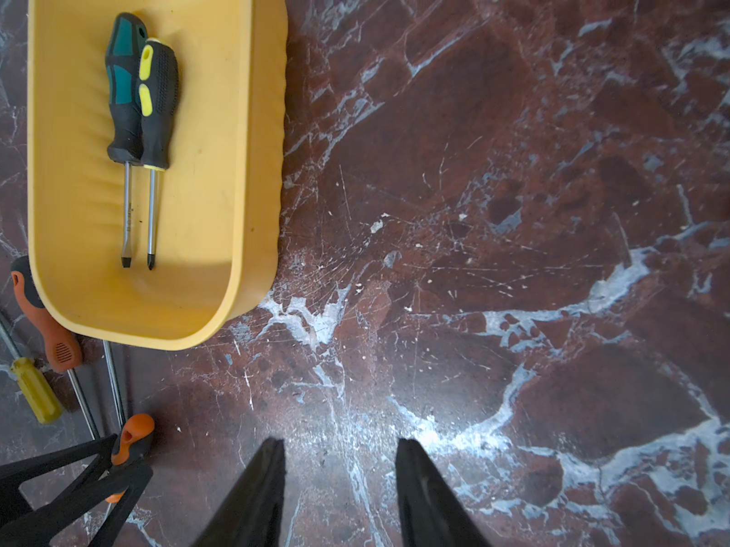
Q: Who's closer to the camera, point (158, 411) or point (582, 462)?
A: point (582, 462) B: point (158, 411)
A: A
Q: The box @ (218, 213) and the green-handled screwdriver @ (124, 132): distance?
A: 49 millimeters B: 91 millimeters
A: B
Q: Checking: how far is the box @ (218, 213) from my camera right now?
A: 111 millimeters B: 224 millimeters
A: B
Q: Is it point (606, 359) or point (317, 70) that's closer to the camera?
A: point (317, 70) B: point (606, 359)
A: B
